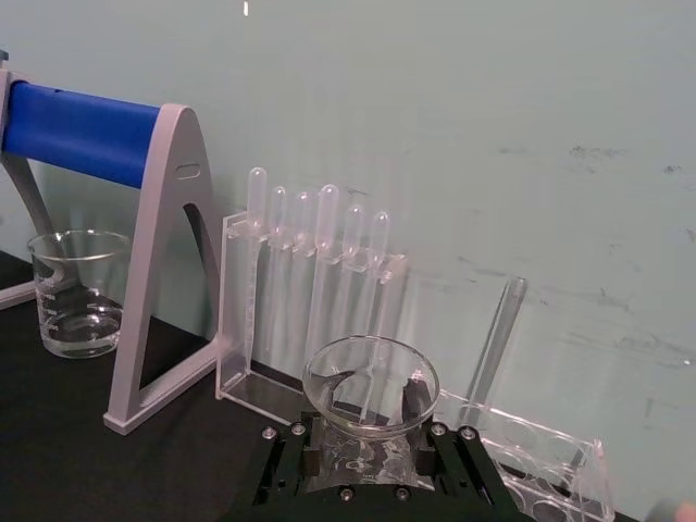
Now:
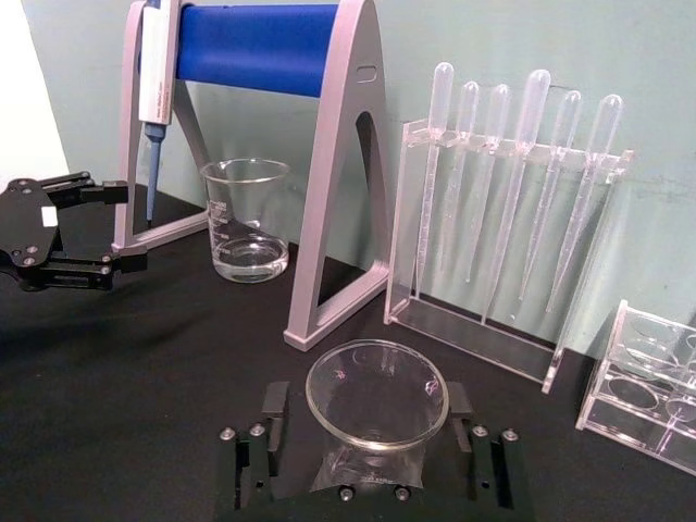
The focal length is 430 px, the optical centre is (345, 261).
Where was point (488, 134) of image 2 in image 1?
[297, 231]
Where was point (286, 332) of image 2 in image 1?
[106, 415]
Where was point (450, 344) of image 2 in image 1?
[275, 418]
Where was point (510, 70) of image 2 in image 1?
[322, 173]
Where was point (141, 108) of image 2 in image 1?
out of view
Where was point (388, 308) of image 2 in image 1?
[219, 384]
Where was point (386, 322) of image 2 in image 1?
[218, 397]
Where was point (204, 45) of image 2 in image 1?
[33, 123]
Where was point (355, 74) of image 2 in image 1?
[174, 172]
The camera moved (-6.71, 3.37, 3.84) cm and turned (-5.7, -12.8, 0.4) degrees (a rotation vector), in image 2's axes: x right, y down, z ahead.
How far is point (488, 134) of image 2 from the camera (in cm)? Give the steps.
In image 1: (297, 231)
Lens distortion: small
With the camera's turn undone = (297, 231) rotated by (5.7, 12.8, -0.4) degrees = (393, 187)
Disparity in x = 393 - 488 = -95 px
Pixels from centre = 393 - 345 = 48 px
Depth = (focal length × move right - pixels from centre × move ahead) / disparity = (430 × (-6.71) - 48 × 3.84) / (-95) = (-2885.3 - 184.32) / (-95) = -3069.62 / (-95) = 32.3 cm
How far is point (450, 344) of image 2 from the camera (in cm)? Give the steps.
In image 1: (275, 418)
Lens distortion: small
With the camera's turn undone = (275, 418) rotated by (5.7, 12.8, -0.4) degrees = (373, 370)
Disparity in x = 373 - 450 = -77 px
Pixels from centre = 373 - 345 = 28 px
Depth = (focal length × move right - pixels from centre × move ahead) / disparity = (430 × (-6.71) - 28 × 3.84) / (-77) = (-2885.3 - 107.52) / (-77) = -2992.82 / (-77) = 38.9 cm
